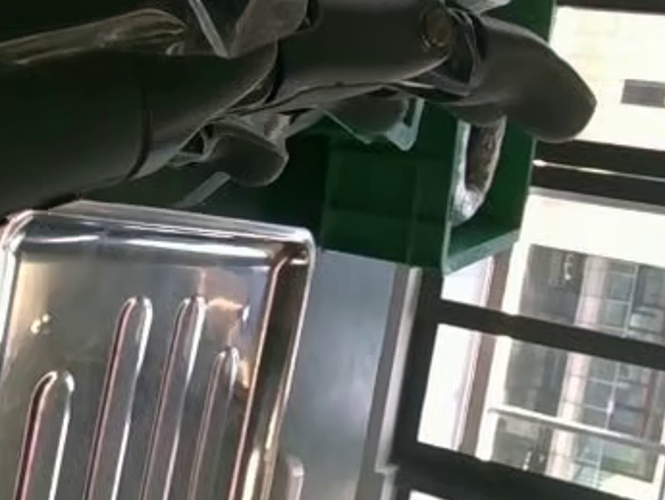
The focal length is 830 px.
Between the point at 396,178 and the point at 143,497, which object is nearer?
the point at 143,497

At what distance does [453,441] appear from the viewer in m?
2.302

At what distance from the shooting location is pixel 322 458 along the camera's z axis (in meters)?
0.689

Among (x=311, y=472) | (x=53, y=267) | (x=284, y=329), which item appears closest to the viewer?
(x=53, y=267)

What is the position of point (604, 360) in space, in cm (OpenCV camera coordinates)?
(71.1, 28.8, 213.6)

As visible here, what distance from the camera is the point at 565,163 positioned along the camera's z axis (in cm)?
223.8

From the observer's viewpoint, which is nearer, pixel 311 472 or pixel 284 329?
pixel 284 329

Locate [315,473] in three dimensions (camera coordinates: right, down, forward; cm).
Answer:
(-1.3, 18.4, 68.3)

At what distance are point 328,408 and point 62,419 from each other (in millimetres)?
402

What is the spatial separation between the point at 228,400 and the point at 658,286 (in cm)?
191.3

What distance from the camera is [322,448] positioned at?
685mm

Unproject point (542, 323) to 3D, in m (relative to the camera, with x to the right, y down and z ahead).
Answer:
(0.568, 0.198, 2.214)

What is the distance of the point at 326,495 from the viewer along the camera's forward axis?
0.725 meters

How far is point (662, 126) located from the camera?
2.162 m

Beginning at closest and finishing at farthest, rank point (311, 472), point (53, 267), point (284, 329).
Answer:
point (53, 267)
point (284, 329)
point (311, 472)

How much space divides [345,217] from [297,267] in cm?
16.8

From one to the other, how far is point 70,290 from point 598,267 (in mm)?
2047

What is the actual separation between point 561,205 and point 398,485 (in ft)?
2.976

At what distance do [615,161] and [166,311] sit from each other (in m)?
2.021

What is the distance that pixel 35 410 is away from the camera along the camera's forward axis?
0.917 feet

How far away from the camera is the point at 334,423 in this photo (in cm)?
70.5

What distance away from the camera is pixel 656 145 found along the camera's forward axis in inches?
85.15

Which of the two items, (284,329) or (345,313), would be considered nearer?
(284,329)
